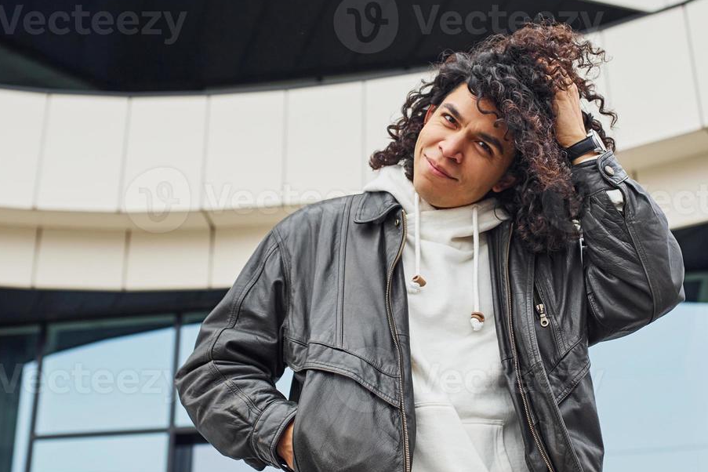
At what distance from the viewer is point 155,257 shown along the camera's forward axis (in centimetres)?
698

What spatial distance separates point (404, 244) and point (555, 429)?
51 centimetres

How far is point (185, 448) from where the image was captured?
24.1 ft

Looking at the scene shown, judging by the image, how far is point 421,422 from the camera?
173 centimetres

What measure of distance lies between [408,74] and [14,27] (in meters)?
4.75

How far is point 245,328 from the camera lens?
188cm

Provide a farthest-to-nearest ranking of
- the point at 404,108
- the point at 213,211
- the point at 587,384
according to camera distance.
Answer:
the point at 213,211
the point at 404,108
the point at 587,384

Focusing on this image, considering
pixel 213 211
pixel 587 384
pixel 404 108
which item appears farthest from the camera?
pixel 213 211

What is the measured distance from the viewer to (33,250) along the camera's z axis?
6.98 metres

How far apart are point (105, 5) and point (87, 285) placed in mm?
3224

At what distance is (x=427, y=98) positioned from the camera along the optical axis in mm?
2176

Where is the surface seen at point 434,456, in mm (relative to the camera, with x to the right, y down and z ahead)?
(151, 412, 1698)

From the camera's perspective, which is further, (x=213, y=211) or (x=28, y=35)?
(x=28, y=35)

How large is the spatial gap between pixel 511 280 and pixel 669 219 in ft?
14.0

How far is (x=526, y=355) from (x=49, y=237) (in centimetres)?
586

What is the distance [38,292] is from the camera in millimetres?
7129

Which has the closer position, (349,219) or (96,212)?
(349,219)

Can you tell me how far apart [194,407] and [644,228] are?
3.19ft

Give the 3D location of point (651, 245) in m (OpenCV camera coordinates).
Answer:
(0.61, 0.02, 1.82)

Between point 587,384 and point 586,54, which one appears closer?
point 587,384

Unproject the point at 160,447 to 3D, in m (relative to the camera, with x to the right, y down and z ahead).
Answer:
(-1.51, 1.66, 7.30)

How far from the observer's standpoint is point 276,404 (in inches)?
68.5

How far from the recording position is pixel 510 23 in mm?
8516
